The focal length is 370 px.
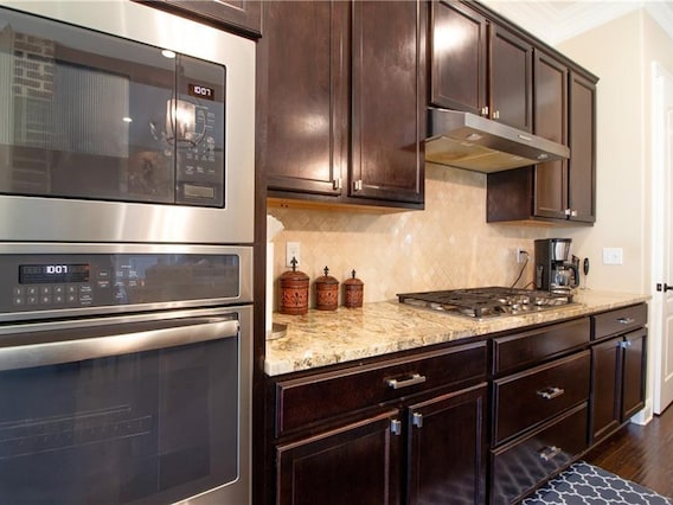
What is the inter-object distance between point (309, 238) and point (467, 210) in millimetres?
1264

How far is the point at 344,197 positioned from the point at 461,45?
110 cm

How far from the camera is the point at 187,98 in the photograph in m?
0.82

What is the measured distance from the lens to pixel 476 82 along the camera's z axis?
196cm

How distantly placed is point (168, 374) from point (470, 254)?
7.13 ft

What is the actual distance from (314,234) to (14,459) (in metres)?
1.34

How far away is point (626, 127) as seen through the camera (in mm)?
2661

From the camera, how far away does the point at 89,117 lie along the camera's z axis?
72cm

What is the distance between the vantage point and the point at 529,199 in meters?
2.40

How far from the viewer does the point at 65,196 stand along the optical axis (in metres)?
0.69

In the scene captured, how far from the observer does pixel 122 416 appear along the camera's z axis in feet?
2.46

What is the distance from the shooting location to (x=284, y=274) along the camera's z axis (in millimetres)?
1605

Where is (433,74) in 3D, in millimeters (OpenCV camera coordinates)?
(454, -842, 1740)

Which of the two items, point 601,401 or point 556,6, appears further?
point 556,6

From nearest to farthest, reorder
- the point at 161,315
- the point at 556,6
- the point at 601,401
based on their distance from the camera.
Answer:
1. the point at 161,315
2. the point at 601,401
3. the point at 556,6

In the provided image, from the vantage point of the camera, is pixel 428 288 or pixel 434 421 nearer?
pixel 434 421

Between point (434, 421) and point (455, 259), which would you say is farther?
point (455, 259)

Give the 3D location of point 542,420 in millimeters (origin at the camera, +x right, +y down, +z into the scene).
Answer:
(955, 781, 1729)

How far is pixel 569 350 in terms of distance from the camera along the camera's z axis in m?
1.88

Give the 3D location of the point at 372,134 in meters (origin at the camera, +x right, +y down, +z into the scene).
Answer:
(0.15, -0.49, 1.53)

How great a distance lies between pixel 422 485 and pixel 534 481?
0.81m

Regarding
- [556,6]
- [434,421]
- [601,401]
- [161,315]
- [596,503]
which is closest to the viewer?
[161,315]

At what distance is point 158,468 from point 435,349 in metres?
0.91
